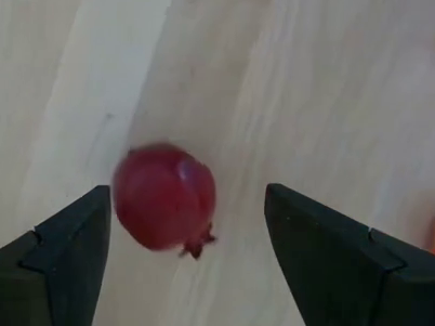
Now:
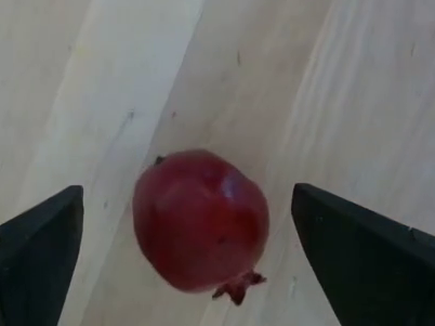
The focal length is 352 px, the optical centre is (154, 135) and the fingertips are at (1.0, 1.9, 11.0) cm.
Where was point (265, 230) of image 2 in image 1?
[211, 201]
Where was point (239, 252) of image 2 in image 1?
[193, 219]
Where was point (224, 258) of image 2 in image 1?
[182, 223]
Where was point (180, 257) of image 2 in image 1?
[149, 224]
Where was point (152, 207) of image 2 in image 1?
[127, 189]
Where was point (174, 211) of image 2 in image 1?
[145, 191]
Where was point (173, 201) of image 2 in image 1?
[144, 184]
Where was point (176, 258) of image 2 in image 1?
[147, 225]
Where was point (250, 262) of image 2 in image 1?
[200, 224]
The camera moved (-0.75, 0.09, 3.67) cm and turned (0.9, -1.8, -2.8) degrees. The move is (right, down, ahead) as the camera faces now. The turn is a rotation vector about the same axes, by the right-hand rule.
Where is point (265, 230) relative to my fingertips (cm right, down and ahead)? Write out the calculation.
Match in image 1: (211, 201)
Lens distortion: small
Corrected for the turn = (211, 201) rotated by (-0.9, 1.8, 2.8) degrees = (219, 210)
Parallax in x = 219 - 265 = -46 px
Pixels from centre = 219 - 154 = 65 px
Depth = (focal length * move right - pixels from centre * move ahead) / parallax = (352 * (-0.75) - 65 * 3.67) / (-46) = (-264 - 238.55) / (-46) = -502.55 / (-46) = 10.9 cm
Right of the camera = (x - centre x) * depth / focal length = (265 - 154) * 10.9 / 352 = 3.4 cm
Down from the camera = (y - centre y) * depth / focal length = (230 - 135) * 10.9 / 352 = 2.9 cm
From the fingertips = (right, down, depth) - fingertips = (3.4, 2.9, 10.9) - (1.0, 1.9, 11.0) = (2.4, 1.0, -0.1) cm
Would closing now pinch that exact spot? maybe
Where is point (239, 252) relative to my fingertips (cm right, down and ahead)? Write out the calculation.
Match in image 1: (193, 219)
Lens distortion: small
Corrected for the turn = (193, 219) rotated by (-0.9, 1.8, 2.8) degrees = (200, 227)
Parallax in x = 200 - 239 = -39 px
Pixels from centre = 200 - 154 = 46 px
Depth = (focal length * move right - pixels from centre * move ahead) / parallax = (352 * (-0.75) - 46 * 3.67) / (-39) = (-264 - 168.82) / (-39) = -432.82 / (-39) = 11.1 cm
Right of the camera = (x - centre x) * depth / focal length = (239 - 154) * 11.1 / 352 = 2.7 cm
Down from the camera = (y - centre y) * depth / focal length = (252 - 135) * 11.1 / 352 = 3.7 cm
From the fingertips = (right, down, depth) - fingertips = (2.7, 3.7, 11.1) - (1.0, 1.9, 11.0) = (1.7, 1.8, 0.1) cm
Would closing now pinch that exact spot? maybe
